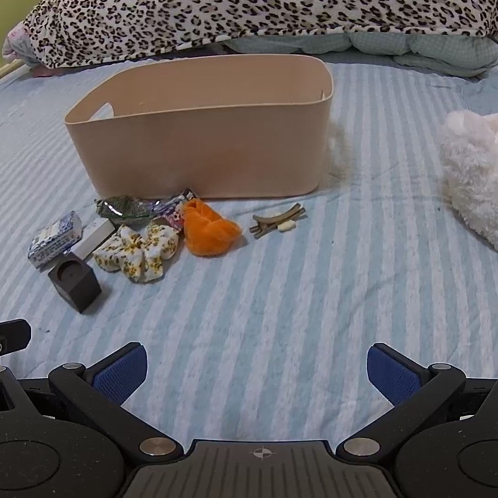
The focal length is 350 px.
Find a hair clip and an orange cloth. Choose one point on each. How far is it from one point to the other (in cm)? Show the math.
Hair clip: at (277, 221), depth ≈ 34.2 cm
Orange cloth: at (210, 228), depth ≈ 31.6 cm
Offset in the image plane ≈ 6.4 cm
Depth offset = 34.2 - 31.6 = 2.6 cm
Distance = sqrt(offset in the image plane^2 + depth offset^2) = sqrt(6.4^2 + 2.6^2) = 6.9 cm
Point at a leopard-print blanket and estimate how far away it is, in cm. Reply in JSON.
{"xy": [287, 1], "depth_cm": 59.6}
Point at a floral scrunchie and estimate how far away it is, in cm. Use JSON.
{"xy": [139, 249], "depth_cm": 30.6}
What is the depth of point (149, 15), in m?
0.66
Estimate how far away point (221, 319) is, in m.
0.28
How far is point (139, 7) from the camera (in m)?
0.65
